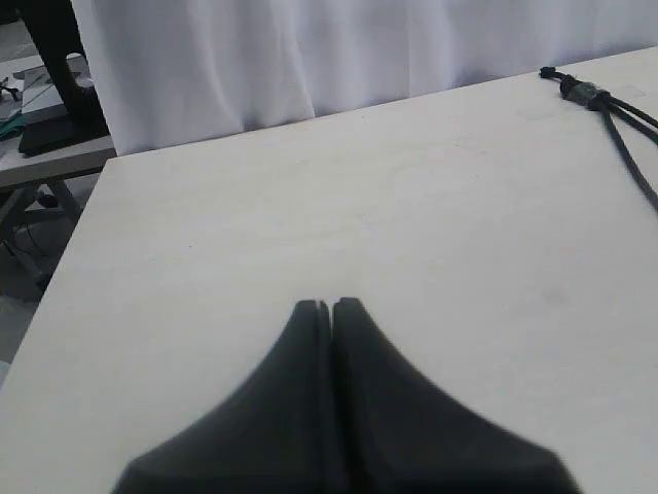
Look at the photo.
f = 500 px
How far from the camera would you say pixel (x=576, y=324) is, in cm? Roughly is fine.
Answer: The camera is 33cm from pixel (x=576, y=324).
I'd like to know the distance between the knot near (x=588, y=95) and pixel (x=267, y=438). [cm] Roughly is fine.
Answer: roughly 62cm
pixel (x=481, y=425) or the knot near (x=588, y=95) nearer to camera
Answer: Pixel (x=481, y=425).
